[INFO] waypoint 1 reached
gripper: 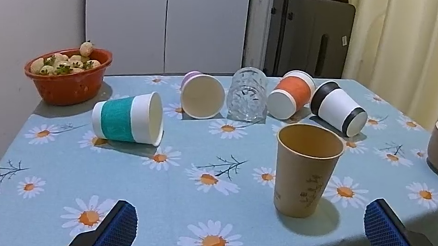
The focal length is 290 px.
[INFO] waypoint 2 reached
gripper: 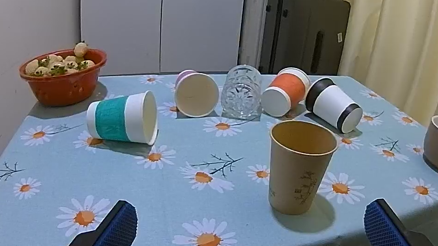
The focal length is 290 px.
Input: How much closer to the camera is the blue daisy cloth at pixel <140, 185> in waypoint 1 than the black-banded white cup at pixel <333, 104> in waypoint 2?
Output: 0.168 metres
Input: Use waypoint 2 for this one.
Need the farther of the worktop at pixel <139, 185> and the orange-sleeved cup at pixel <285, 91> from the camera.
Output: The orange-sleeved cup
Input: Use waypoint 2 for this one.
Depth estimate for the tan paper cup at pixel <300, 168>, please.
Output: Around 0.268 metres
